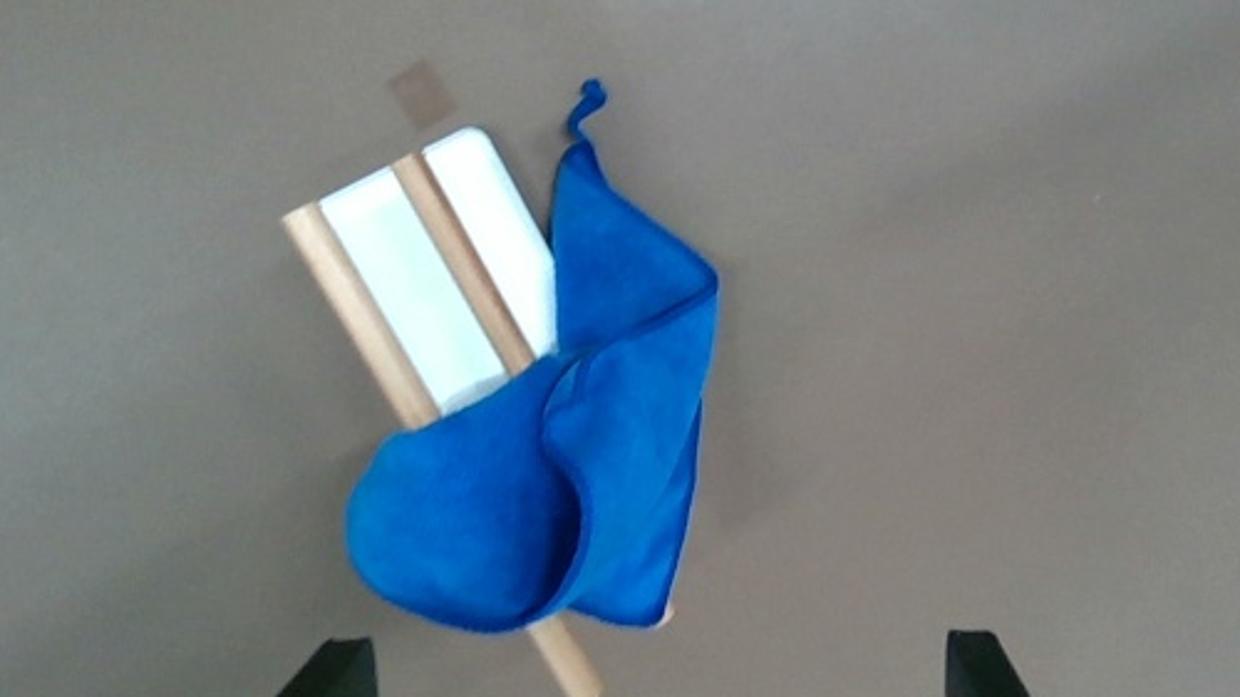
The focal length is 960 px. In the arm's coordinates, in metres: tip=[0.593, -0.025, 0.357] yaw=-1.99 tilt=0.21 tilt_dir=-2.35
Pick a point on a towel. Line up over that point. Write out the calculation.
Towel: at (539, 502)
Going straight down, the gripper lands at: (576, 304)
Offset right in the image: about -0.023 m
Offset up in the image: about -0.061 m
Image right, in the arm's axes = (cos(yaw), sin(yaw)) = (cos(-1.99), sin(-1.99)) = (-0.407, -0.913)
Image up, in the arm's axes = (-sin(yaw), cos(yaw)) = (0.913, -0.407)
Move = offset right * image right + offset up * image up = -0.023 * (-0.407, -0.913) + (-0.061) * (0.913, -0.407) = (-0.046, 0.046) m
Target = tip + move = (0.593, -0.025) + (-0.046, 0.046) = (0.547, 0.021) m
Length of the move = sqrt((-0.046)^2 + 0.046^2) = 0.065 m
Lined up already (within 0.02 m)? 0.065 >= 0.02, so no
